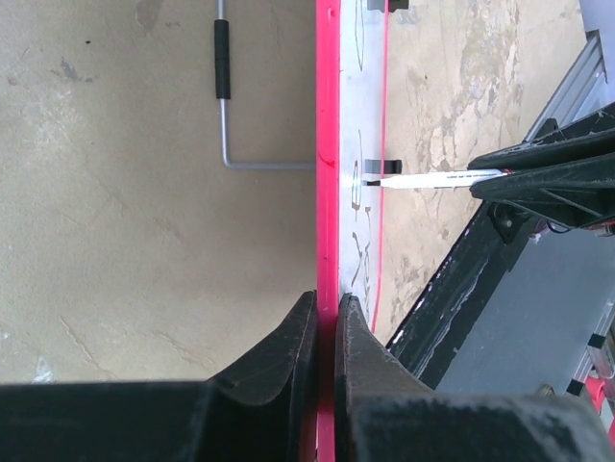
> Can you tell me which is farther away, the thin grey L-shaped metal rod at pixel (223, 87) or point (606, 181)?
thin grey L-shaped metal rod at pixel (223, 87)
